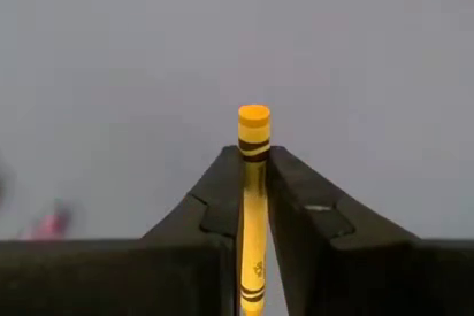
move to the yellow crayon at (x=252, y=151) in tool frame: left: 0.1 inches, up: 0.4 inches and back: 0.3 inches
